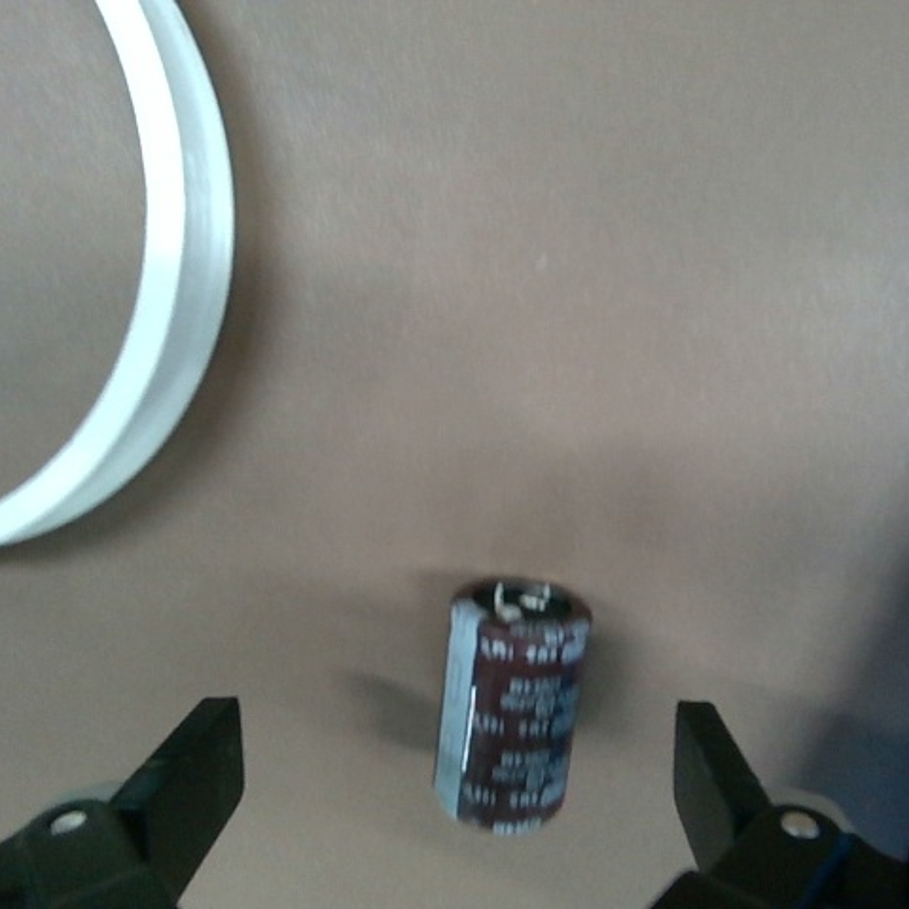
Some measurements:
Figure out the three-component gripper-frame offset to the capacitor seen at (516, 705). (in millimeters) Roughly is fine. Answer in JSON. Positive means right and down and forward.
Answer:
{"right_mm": 13, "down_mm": -15, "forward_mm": -16}
